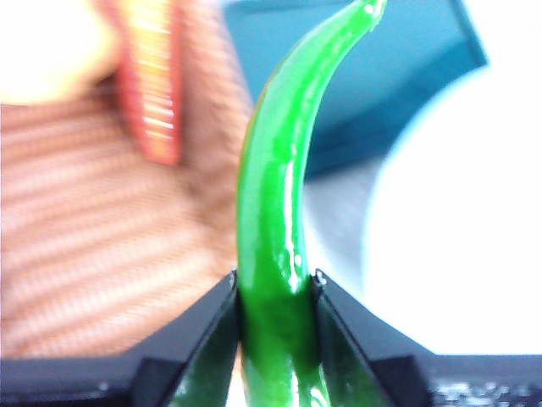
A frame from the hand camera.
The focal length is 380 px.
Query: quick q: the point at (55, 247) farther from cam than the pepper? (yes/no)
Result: Yes
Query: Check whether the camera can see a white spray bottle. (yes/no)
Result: No
